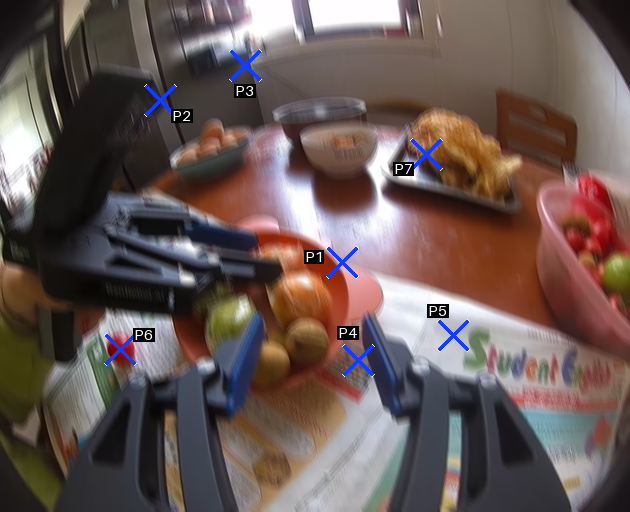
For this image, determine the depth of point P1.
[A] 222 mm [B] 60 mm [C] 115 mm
[A]
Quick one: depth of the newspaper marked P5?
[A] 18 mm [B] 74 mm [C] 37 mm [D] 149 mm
[D]
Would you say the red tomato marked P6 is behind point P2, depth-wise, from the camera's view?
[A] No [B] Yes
[B]
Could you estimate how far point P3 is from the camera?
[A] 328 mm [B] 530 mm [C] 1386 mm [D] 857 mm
[D]
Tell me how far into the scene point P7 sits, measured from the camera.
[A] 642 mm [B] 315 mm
[B]
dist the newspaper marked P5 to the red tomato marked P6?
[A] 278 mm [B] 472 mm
[A]
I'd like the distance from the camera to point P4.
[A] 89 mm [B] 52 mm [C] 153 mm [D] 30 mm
[C]
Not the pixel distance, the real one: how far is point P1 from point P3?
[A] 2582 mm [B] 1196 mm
[B]
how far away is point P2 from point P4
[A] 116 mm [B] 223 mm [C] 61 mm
[B]
